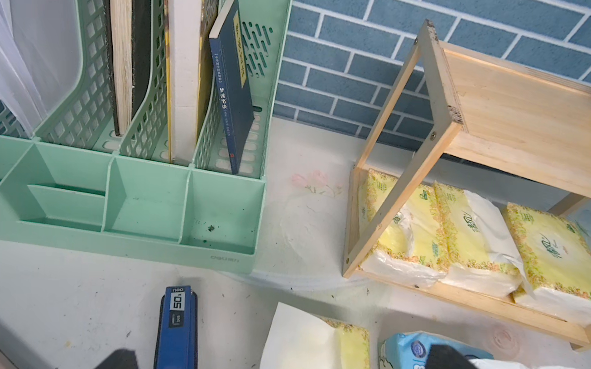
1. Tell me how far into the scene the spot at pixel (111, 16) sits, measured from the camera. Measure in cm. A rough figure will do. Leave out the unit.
32
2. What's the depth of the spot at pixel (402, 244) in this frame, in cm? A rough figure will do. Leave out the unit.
35
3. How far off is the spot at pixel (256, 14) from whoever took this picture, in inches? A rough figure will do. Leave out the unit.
18
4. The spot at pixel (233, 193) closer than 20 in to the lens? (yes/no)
Yes.
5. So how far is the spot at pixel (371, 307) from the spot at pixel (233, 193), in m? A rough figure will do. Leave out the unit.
0.21
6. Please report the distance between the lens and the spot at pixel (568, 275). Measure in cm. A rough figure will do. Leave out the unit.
37
